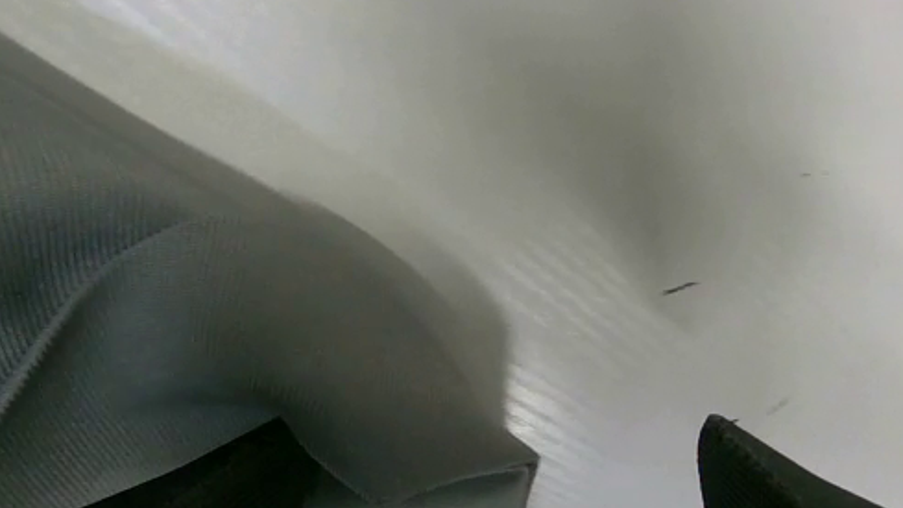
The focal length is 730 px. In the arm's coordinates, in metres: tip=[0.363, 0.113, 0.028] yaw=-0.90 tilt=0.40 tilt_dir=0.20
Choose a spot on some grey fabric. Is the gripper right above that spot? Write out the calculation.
Grey fabric: at (135, 303)
Spot straight below the gripper: (491, 384)
Offset right in the image ≈ -0.062 m
Offset up in the image ≈ 0.034 m
Image right, in the arm's axes = (cos(yaw), sin(yaw)) = (cos(-0.90), sin(-0.90)) = (0.622, -0.783)
Image up, in the arm's axes = (-sin(yaw), cos(yaw)) = (0.783, 0.622)
Move = offset right × image right + offset up × image up = -0.062 × (0.622, -0.783) + 0.034 × (0.783, 0.622) = (-0.012, 0.070) m
New position = tip + move = (0.363, 0.113) + (-0.012, 0.070) = (0.351, 0.183) m
Distance to move = √((-0.012)² + 0.070²) = 0.071 m
Lined up (within 0.02 m)? 0.071 ≥ 0.02, so no
